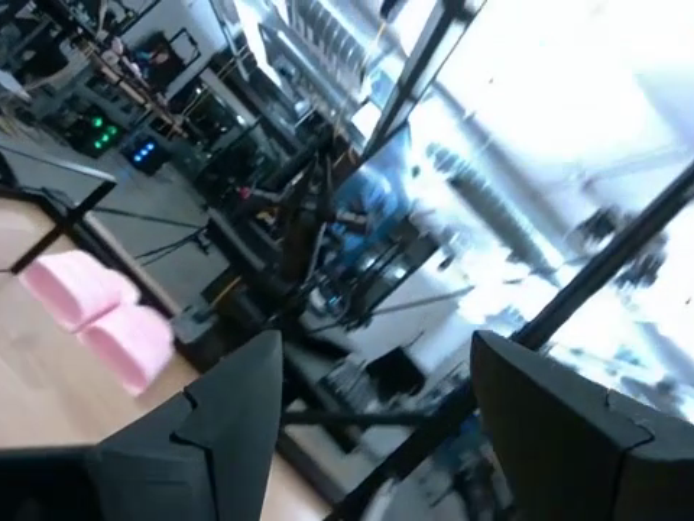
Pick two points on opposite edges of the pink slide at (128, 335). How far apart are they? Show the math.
Actual span ≈ 9.4 cm
Endpoints: (107, 313), (161, 369)
Apparent span = sqrt((161 - 107)^2 + (369 - 313)^2) = 78 px
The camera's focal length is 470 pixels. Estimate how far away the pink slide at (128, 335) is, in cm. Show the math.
Depth = focal length * actual span / apparent span = 470 * 9.4 / 78 = 56.6 cm
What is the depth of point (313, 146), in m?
1.350
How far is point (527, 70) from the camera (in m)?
3.011
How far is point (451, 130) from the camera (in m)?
3.914
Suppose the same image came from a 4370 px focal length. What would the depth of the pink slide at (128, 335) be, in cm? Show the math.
Depth = focal length * actual span / apparent span = 4370 * 9.4 / 78 = 526.6 cm
